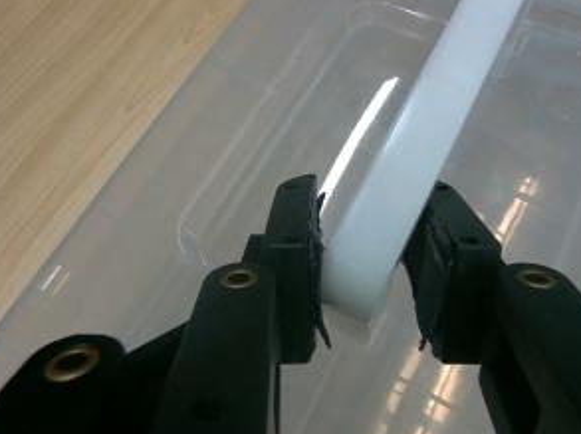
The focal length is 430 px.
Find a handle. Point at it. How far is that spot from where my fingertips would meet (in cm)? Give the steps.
Where the fingertips would meet: at (367, 246), depth: about 11.4 cm
Handle: at (427, 119), depth: about 10.3 cm
Ahead = object depth - fingertip depth = 10.3 - 11.4 = -1.1 cm
Right of the fingertips: about 1.3 cm
Down from the fingertips: about -3.1 cm
Straight-line distance = sqrt(ahead^2 + right^2 + down^2) = sqrt((-1.1)^2 + 1.3^2 + (-3.1)^2) = 3.5 cm
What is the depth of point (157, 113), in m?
0.340
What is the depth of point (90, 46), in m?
0.352
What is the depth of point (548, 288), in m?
0.073
